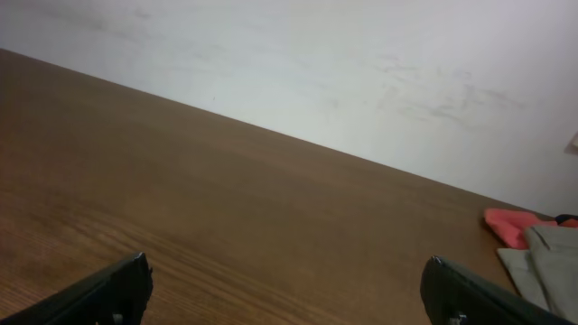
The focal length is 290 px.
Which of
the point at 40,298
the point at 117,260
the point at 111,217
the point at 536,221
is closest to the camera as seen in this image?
the point at 40,298

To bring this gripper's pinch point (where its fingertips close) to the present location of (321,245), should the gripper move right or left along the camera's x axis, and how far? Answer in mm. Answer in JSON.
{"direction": "right", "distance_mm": 45}

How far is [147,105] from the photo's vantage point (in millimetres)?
644

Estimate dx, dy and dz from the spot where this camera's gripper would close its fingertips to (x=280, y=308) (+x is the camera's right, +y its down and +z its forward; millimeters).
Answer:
(-6, 106, 185)

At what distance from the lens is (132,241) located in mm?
314

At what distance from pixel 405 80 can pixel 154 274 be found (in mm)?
506

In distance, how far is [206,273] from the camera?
0.979 ft

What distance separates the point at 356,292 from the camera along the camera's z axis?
314 millimetres

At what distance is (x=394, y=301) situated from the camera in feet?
1.029

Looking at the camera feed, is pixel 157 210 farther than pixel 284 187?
No

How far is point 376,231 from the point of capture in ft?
1.357

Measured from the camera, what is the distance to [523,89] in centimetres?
49.5

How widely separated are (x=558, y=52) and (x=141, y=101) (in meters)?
0.784

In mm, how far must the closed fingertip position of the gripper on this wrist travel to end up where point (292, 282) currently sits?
234

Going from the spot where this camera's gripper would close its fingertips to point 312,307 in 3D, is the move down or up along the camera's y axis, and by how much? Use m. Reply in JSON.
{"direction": "down", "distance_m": 0.109}

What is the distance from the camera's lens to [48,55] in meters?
0.743

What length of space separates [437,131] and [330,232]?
0.327 metres

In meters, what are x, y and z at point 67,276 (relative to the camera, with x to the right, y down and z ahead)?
(-0.200, 0.105, 0.264)

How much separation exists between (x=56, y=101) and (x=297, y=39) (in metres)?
0.489

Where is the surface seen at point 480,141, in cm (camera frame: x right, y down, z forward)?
(36.5, -3.8, 54.9)

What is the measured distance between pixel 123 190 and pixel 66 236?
0.092 m

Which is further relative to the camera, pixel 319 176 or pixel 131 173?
pixel 319 176

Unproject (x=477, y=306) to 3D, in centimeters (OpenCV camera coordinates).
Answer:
(4.5, 3.5, 6.9)

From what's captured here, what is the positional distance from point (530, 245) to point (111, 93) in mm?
835

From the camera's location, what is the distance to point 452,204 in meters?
0.529

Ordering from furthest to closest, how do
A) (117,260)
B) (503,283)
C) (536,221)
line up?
(536,221)
(503,283)
(117,260)

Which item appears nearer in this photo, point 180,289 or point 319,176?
point 180,289
